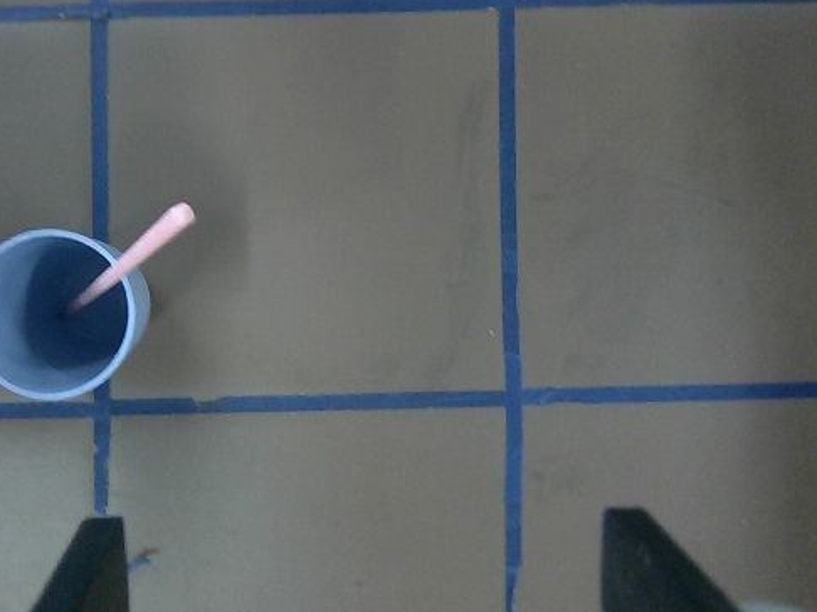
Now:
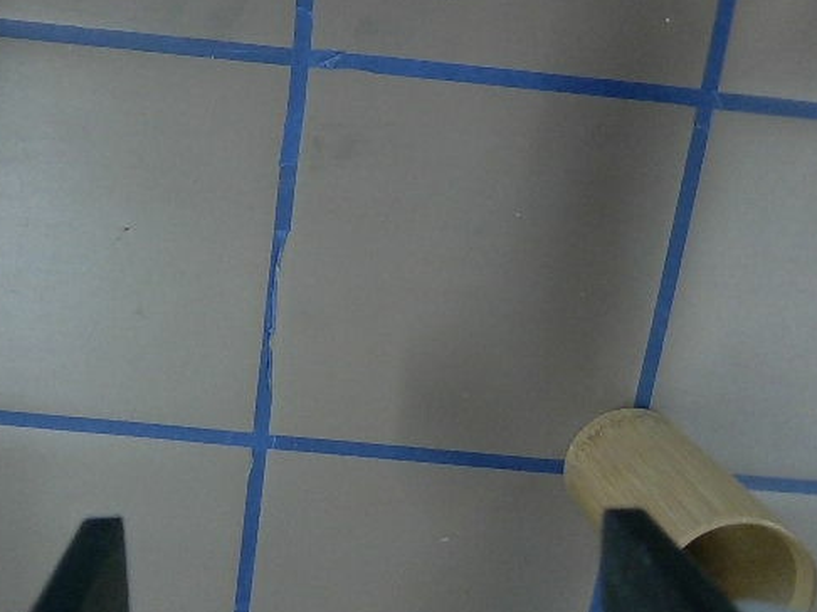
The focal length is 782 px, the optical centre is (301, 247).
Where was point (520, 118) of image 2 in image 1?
[731, 429]
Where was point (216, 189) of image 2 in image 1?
[444, 533]
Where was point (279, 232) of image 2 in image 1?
[511, 569]
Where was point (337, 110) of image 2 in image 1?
[553, 443]
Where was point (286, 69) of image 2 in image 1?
[501, 410]
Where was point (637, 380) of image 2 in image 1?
out of view
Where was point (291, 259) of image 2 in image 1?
[526, 595]
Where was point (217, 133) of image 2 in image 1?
[440, 479]
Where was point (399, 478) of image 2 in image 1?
out of view
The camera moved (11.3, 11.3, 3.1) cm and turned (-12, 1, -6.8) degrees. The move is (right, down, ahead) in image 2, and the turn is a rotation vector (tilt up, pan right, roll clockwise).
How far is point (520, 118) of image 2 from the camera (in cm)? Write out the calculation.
Match in image 1: (731, 429)
Lens distortion: small
With the camera's turn undone = (731, 429) rotated by (12, -1, 6.8) degrees = (686, 308)
Parallax in y = 308 - 118 = 190 px
Pixels from centre = 308 - 247 = 61 px
Depth = (focal length × move down - pixels from centre × move ahead) / parallax = (782 × 11.3 - 61 × 3.1) / 190 = (8836.6 - 189.1) / 190 = 8647.5 / 190 = 45.5 cm
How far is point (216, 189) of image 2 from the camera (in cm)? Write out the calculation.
Match in image 1: (444, 533)
Lens distortion: small
With the camera's turn undone = (444, 533) rotated by (12, -1, 6.8) degrees = (399, 371)
Parallax in x = 399 - 216 = 183 px
Pixels from centre = 399 - 301 = 98 px
Depth = (focal length × move right - pixels from centre × move ahead) / parallax = (782 × 11.3 - 98 × 3.1) / 183 = (8836.6 - 303.8) / 183 = 8532.8 / 183 = 46.6 cm
